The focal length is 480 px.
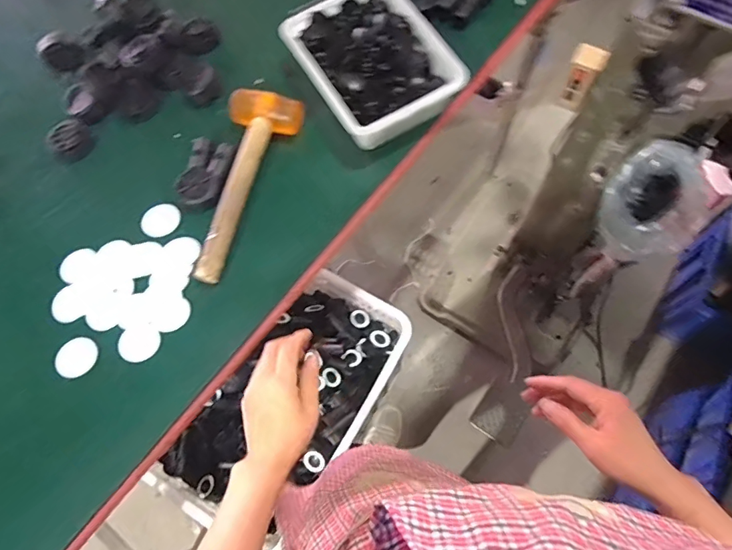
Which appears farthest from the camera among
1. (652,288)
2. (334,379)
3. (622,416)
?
(652,288)

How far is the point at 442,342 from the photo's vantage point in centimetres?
142.5

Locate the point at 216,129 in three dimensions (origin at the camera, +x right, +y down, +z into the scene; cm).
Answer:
(-21.8, -21.2, 70.2)

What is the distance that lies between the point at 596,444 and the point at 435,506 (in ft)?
0.691

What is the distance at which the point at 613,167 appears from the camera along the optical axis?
2.271ft

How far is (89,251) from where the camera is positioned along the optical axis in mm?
645

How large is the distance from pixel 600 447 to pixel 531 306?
3.171 feet

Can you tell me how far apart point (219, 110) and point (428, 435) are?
41.94 inches

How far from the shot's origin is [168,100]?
0.724 m

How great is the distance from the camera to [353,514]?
0.489m

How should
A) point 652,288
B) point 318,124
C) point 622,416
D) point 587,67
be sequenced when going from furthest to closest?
point 652,288 → point 587,67 → point 318,124 → point 622,416

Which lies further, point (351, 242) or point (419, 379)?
point (351, 242)

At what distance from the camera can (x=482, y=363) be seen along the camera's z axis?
1382 millimetres

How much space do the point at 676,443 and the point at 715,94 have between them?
865mm

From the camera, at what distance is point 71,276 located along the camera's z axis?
633 mm

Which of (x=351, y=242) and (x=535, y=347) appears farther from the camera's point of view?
(x=351, y=242)

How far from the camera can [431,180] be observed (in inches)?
64.78

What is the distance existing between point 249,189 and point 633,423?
521mm

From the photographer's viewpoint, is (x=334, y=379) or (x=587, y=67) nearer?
(x=587, y=67)

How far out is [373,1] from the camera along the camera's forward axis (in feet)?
2.315

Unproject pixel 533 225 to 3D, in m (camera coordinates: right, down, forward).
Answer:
(0.424, -0.125, 1.206)

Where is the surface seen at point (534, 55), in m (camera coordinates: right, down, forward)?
(0.420, -0.544, 1.198)

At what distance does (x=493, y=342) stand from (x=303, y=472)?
64.5cm
